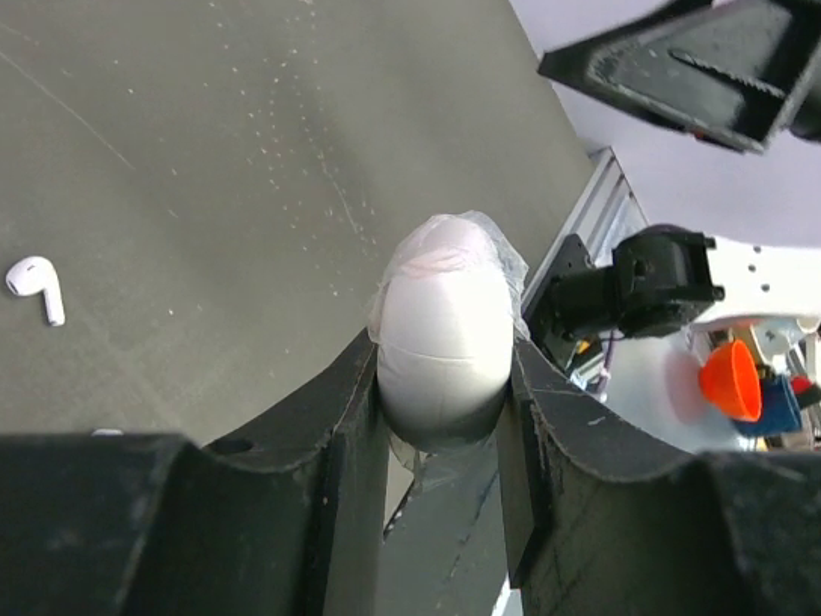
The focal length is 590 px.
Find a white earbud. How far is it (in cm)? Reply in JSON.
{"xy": [33, 277], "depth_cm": 25.6}
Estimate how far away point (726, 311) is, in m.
0.484
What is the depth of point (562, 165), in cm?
69.7
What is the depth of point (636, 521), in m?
0.044
